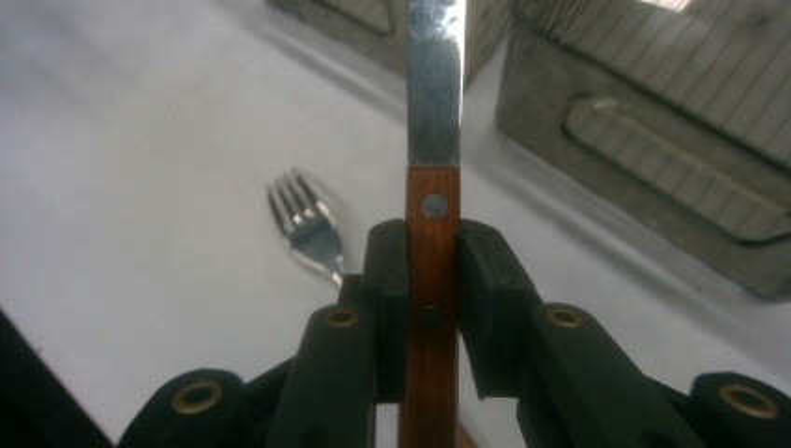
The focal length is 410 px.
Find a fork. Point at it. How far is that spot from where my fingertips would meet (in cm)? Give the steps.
Where the fingertips would meet: pixel (427, 247), depth ~ 11.2 cm
Fork: pixel (306, 221), depth ~ 19.8 cm
Ahead = object depth - fingertip depth = 19.8 - 11.2 = 8.6 cm
Right of the fingertips ~ -5.2 cm
Down from the fingertips ~ -0.8 cm
Total distance = sqrt(ahead**2 + right**2 + down**2) = sqrt(8.6**2 + (-5.2)**2 + (-0.8)**2) = 10.1 cm
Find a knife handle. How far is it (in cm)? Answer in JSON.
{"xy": [430, 406], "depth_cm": 8.3}
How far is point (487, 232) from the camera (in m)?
0.087
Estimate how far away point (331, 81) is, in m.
0.236
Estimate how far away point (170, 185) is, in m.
0.230
